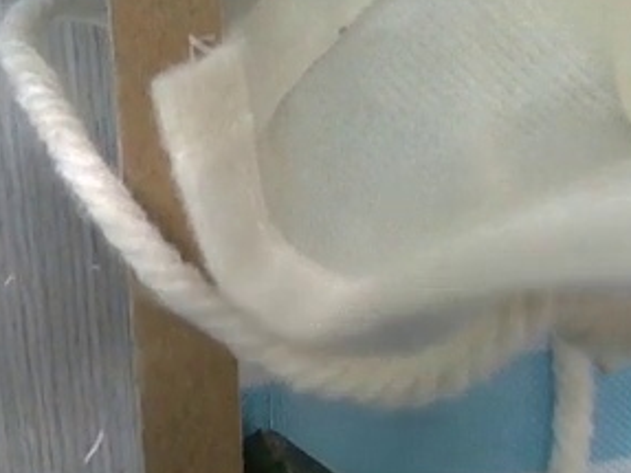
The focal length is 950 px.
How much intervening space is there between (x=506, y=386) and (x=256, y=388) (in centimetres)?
3.9

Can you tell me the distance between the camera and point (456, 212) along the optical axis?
0.134 meters

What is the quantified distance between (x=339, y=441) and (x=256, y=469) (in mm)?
25

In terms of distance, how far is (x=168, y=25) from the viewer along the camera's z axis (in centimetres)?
10.8

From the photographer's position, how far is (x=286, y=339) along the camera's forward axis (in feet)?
0.358

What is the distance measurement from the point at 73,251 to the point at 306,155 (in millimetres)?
110

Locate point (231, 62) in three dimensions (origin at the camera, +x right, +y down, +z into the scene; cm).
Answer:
(-1.0, -1.9, 10.9)

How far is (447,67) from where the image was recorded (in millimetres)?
133

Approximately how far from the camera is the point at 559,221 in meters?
0.107

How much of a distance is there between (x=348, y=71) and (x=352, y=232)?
21 mm

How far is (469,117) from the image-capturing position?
133 millimetres

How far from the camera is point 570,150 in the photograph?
131 mm

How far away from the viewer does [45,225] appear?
22.5cm

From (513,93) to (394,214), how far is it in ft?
0.067

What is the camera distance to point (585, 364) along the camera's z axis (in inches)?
6.23

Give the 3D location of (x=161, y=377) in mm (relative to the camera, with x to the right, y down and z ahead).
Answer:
(-19, 17, 118)

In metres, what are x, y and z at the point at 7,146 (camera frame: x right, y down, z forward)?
(-0.072, -0.022, 0.220)
